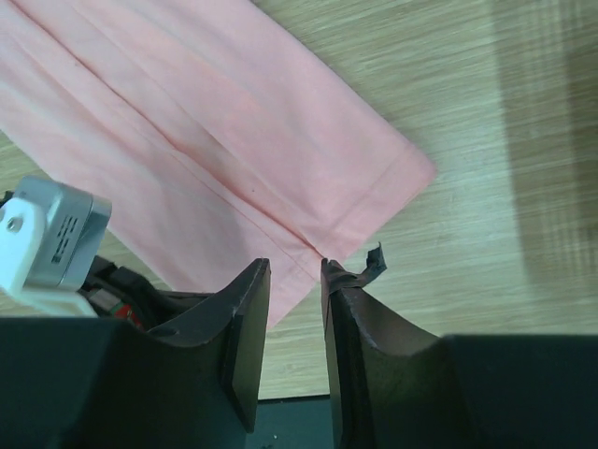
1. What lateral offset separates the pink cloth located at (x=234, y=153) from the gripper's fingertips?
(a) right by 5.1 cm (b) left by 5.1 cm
(b) left by 5.1 cm
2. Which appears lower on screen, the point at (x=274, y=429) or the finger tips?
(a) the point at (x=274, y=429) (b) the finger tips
(a) the point at (x=274, y=429)
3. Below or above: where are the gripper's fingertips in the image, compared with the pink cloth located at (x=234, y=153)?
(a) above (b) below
(b) below
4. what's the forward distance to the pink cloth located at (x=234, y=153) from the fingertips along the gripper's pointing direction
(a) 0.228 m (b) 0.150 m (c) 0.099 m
(b) 0.150 m
